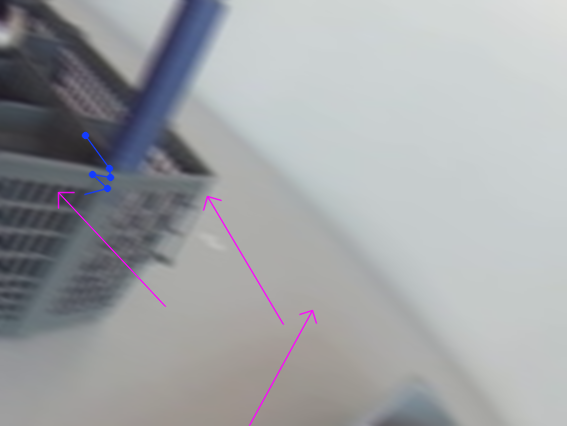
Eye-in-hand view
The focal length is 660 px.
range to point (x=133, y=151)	283 millimeters
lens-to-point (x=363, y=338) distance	634 millimeters
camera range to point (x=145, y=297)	440 millimeters
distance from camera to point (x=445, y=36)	755 millimeters
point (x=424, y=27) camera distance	763 millimeters
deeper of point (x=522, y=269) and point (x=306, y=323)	point (x=522, y=269)
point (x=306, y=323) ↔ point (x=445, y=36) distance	399 millimeters
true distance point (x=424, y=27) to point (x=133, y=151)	573 millimeters
